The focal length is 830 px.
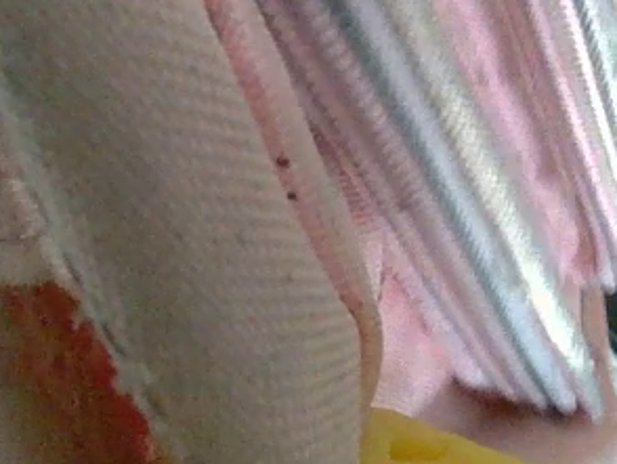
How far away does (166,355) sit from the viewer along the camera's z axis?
0.068 metres

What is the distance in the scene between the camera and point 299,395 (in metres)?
0.071

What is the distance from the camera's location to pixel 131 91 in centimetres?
6.3

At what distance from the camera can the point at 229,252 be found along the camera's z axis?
67 mm

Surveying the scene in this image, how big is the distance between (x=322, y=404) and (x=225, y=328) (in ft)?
0.038

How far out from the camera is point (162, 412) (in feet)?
0.230

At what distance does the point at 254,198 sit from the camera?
0.069 meters

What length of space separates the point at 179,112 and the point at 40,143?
11mm

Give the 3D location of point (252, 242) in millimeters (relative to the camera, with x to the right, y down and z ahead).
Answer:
(-5, 1, 68)

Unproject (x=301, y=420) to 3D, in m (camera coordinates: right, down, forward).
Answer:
(-0.001, 0.016, 0.071)

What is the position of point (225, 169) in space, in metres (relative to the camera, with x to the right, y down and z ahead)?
(-0.007, -0.005, 0.067)

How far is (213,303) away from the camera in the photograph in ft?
0.219

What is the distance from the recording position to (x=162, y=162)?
64 millimetres

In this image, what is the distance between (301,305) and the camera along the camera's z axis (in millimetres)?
72
